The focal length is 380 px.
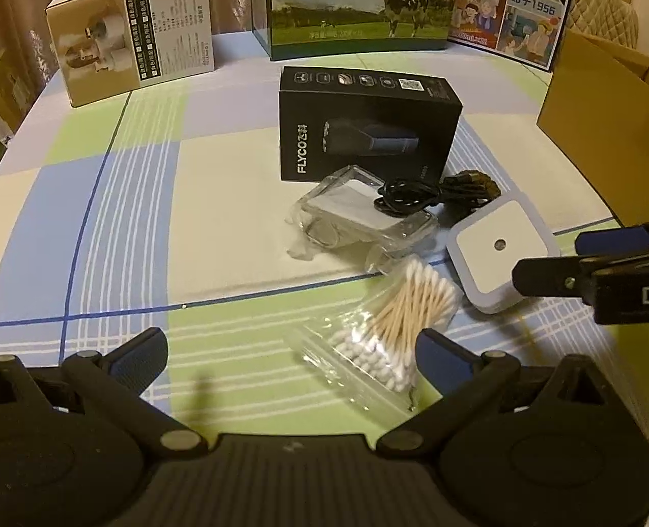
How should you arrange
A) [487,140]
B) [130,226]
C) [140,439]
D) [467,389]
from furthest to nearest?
[487,140] > [130,226] > [467,389] > [140,439]

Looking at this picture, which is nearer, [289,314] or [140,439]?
[140,439]

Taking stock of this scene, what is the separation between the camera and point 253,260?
0.803ft

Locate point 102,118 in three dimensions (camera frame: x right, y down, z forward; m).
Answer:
(-0.238, -0.155, 0.337)

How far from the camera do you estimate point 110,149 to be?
307mm

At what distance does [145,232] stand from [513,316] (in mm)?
262

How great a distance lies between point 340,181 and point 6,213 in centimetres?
29.3

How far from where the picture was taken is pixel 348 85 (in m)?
0.237

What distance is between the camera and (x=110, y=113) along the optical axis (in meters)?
0.343

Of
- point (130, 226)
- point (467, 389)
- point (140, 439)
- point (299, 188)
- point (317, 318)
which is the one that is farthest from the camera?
point (299, 188)

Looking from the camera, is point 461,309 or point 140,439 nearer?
point 140,439

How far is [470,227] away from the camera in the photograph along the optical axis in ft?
0.774

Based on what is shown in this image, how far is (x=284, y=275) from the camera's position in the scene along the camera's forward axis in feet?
0.785

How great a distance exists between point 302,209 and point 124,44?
309 mm

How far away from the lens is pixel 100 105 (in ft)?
1.163

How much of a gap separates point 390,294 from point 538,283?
0.083 meters

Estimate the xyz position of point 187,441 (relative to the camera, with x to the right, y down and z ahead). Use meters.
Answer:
(-0.024, 0.033, 0.060)

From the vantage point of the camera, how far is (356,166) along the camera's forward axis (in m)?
0.263

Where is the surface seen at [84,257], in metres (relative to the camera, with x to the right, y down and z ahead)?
(-0.171, -0.002, 0.233)

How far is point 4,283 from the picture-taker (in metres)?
0.210

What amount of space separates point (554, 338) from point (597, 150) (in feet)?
0.721

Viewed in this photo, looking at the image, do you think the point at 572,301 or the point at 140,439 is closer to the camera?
the point at 140,439

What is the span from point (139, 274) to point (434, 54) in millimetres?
496
